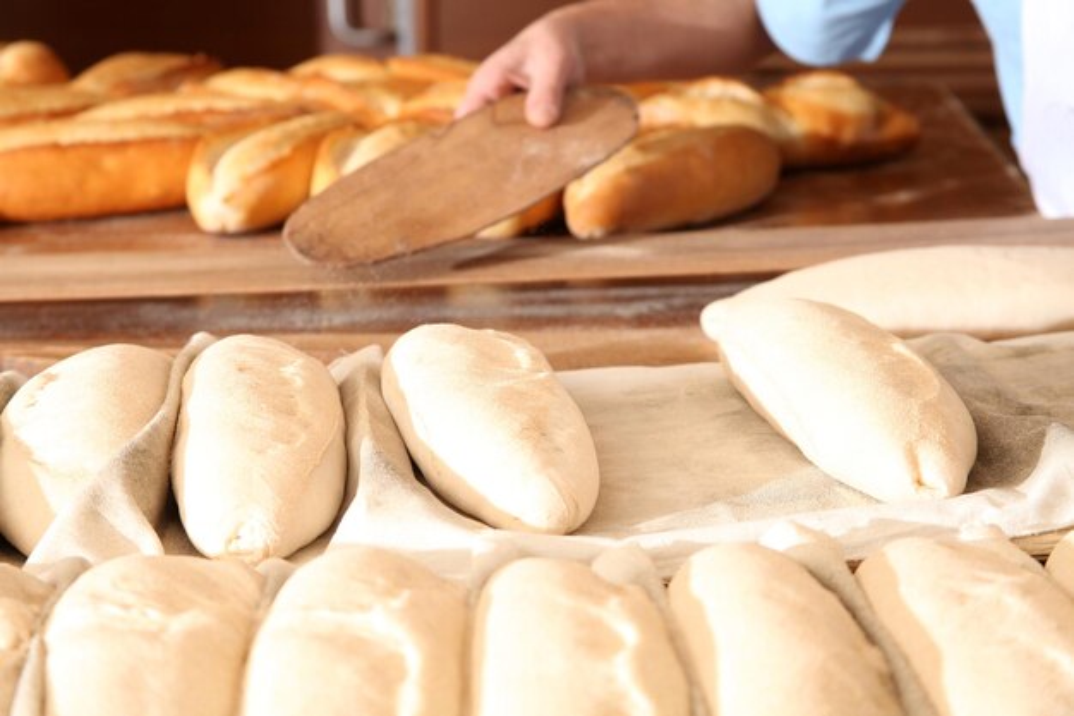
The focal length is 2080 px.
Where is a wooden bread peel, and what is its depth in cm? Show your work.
Pixel: (458, 181)
Endpoints: (290, 246), (633, 109)
Apparent size = √((633 - 290)² + (246 - 109)²) = 369 px
True size ≈ 33.0 cm
Distance from the camera = focal length × true size / apparent size = 2080 × 33.0 / 369 = 186.0 cm
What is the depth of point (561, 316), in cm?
176.0
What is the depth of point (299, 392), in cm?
146.3
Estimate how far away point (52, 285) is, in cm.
182.5
